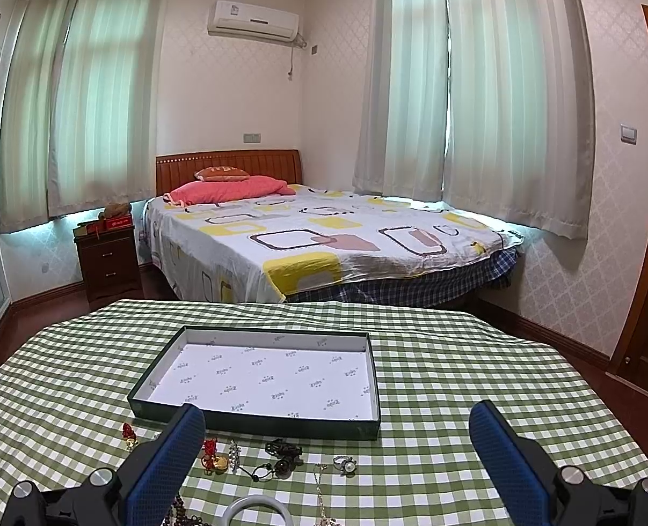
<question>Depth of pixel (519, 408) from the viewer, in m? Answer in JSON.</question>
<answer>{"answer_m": 0.39}</answer>
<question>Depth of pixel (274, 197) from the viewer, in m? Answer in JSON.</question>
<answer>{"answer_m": 2.41}</answer>
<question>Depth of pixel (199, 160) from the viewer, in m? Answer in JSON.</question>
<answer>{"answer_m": 2.57}</answer>
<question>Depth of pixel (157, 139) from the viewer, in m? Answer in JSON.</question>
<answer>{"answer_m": 2.35}</answer>
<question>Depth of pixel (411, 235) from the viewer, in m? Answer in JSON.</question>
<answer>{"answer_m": 1.29}</answer>
